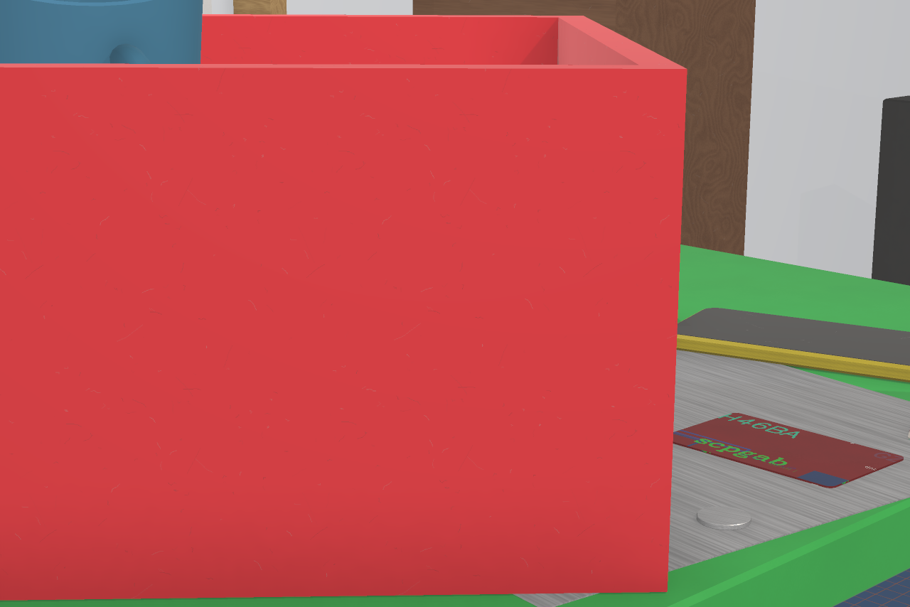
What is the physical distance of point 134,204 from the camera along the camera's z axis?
0.513m

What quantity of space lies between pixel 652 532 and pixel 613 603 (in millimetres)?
26

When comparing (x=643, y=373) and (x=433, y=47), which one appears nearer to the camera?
(x=643, y=373)

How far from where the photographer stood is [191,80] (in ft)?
1.657

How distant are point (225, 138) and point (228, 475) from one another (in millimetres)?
108

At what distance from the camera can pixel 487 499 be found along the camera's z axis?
0.540 m

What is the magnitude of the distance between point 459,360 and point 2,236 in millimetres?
145

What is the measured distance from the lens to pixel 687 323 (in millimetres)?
873

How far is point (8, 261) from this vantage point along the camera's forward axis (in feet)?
1.690

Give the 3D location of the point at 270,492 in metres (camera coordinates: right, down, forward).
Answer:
(-0.059, 0.060, 0.536)

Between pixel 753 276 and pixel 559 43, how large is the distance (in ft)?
1.076

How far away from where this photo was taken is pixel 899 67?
14.243 ft

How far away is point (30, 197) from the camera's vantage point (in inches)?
20.11

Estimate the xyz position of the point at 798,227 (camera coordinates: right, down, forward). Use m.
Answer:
(0.871, -0.194, 4.270)

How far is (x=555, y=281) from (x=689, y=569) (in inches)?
4.62

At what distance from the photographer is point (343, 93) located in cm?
50.8

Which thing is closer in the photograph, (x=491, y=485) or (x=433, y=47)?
(x=491, y=485)

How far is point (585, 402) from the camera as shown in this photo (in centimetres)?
53.4

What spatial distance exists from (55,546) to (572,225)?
19.3cm

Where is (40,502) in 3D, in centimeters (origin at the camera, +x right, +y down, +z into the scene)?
(-13.1, 6.3, 53.3)
